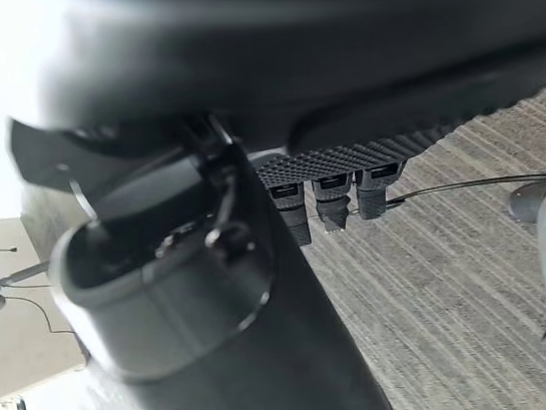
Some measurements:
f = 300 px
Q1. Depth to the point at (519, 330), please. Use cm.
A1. 51.5 centimetres.

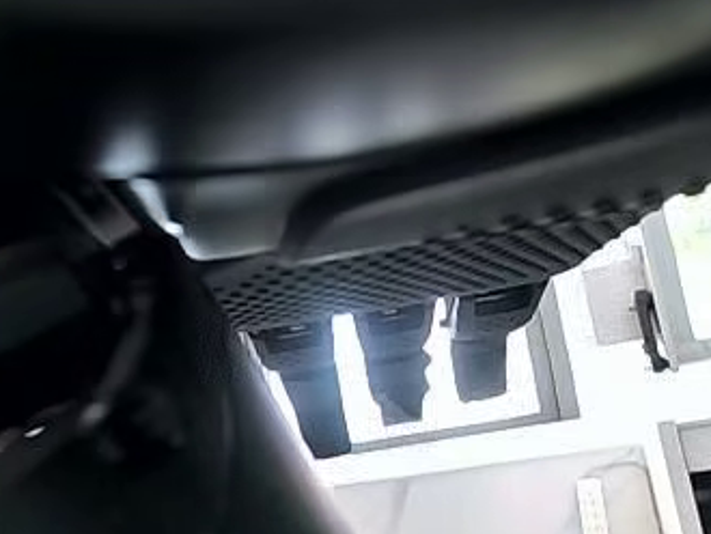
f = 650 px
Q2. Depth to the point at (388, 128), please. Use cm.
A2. 6.1 centimetres.

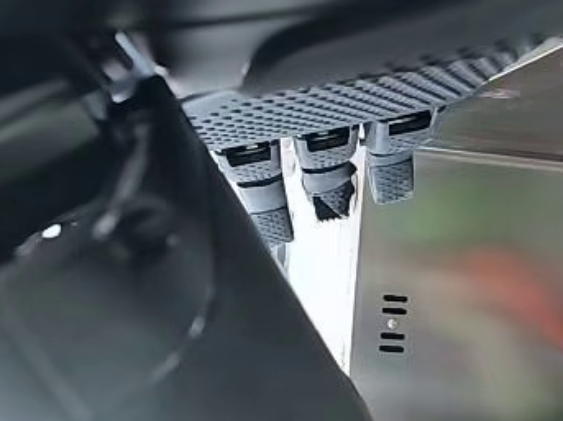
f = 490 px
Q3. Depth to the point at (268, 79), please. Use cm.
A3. 6.6 centimetres.

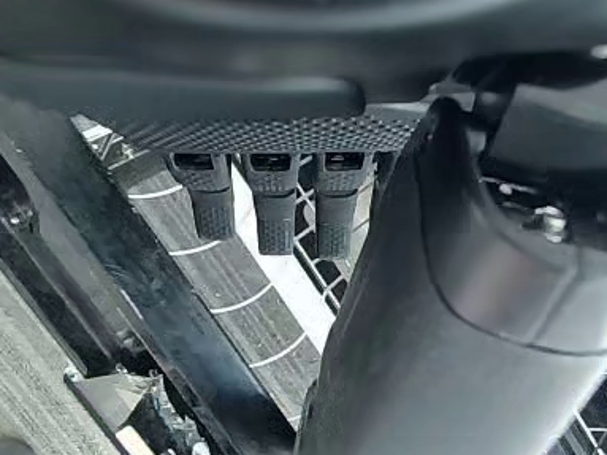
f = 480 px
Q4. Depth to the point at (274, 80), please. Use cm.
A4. 6.0 centimetres.

